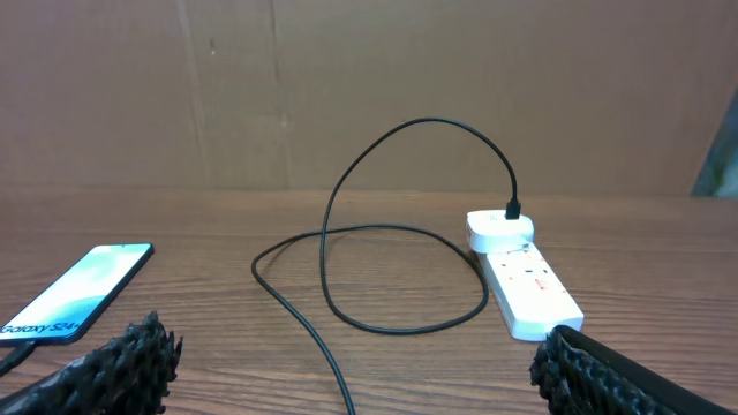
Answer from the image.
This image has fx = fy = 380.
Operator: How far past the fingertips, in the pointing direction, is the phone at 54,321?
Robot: It's 0.198 metres.
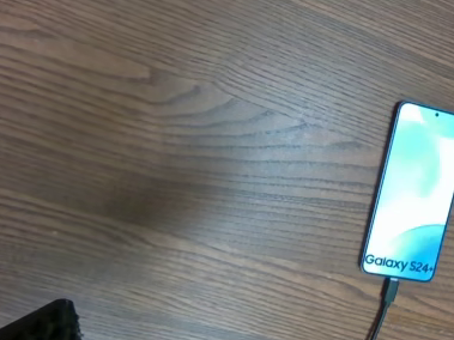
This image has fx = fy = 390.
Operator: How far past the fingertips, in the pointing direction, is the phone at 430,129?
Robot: It's 0.257 metres.
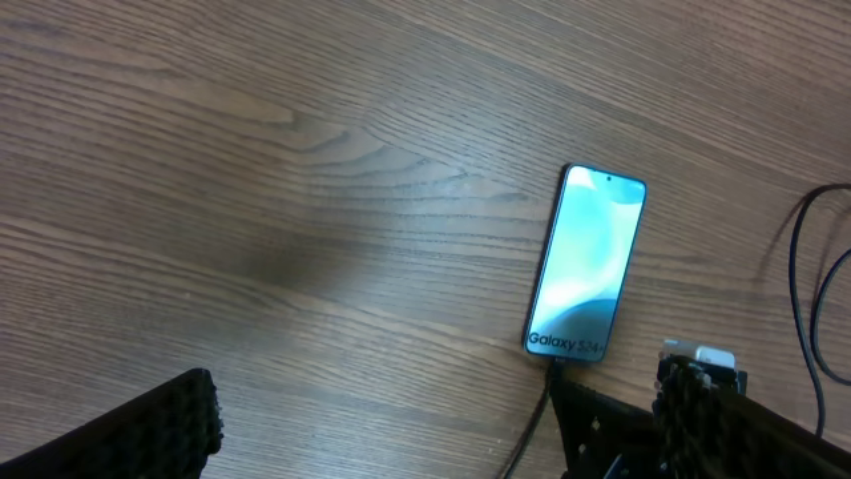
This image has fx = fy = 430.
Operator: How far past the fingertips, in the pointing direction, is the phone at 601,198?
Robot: It's 0.253 metres.
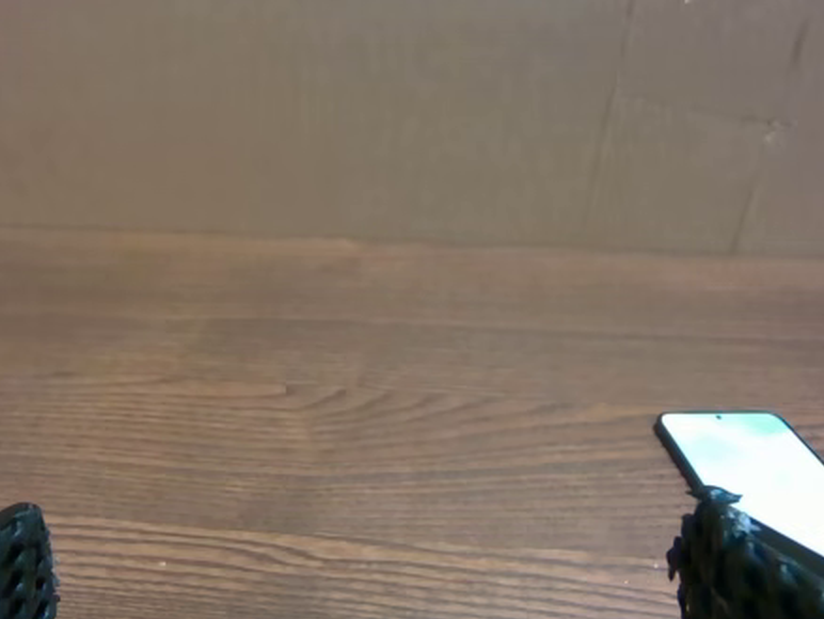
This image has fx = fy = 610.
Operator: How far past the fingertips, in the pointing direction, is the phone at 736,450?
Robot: It's 0.202 metres.
